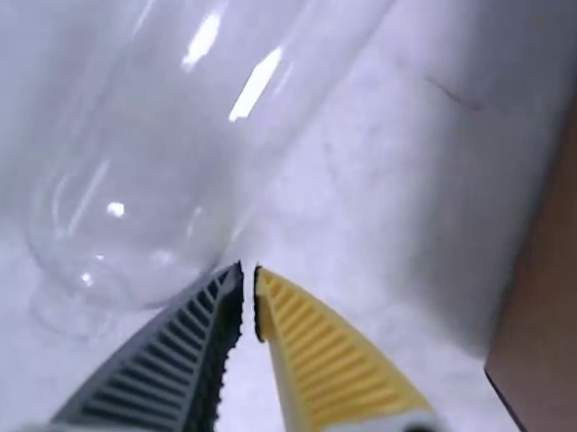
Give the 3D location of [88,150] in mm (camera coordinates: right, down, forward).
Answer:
(-53, -17, 121)

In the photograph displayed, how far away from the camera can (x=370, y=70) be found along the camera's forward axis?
11.9cm

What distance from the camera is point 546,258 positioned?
4.93 inches

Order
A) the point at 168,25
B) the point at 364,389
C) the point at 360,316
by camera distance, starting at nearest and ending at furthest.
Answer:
the point at 364,389
the point at 168,25
the point at 360,316

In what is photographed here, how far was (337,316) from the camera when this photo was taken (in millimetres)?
109

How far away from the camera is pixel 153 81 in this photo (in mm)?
117

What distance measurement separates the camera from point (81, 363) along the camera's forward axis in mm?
139

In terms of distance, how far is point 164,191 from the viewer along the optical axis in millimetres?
125

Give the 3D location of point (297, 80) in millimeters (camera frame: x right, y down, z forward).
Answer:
(2, -35, 119)

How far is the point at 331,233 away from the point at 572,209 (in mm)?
61

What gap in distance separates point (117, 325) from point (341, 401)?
77 mm

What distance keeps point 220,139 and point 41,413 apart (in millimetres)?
102

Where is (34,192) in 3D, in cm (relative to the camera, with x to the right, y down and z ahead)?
(-6.8, -0.6, 12.3)

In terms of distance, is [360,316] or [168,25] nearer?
[168,25]

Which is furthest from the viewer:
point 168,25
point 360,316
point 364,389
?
point 360,316

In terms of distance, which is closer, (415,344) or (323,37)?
(323,37)

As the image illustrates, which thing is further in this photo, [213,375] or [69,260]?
[69,260]

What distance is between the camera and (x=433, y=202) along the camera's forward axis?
131 millimetres

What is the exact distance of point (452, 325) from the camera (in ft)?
0.467

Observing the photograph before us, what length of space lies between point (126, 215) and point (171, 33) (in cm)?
4.9

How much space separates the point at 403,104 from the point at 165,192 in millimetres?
68

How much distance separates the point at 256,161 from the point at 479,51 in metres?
0.064

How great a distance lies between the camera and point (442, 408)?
15.1 centimetres
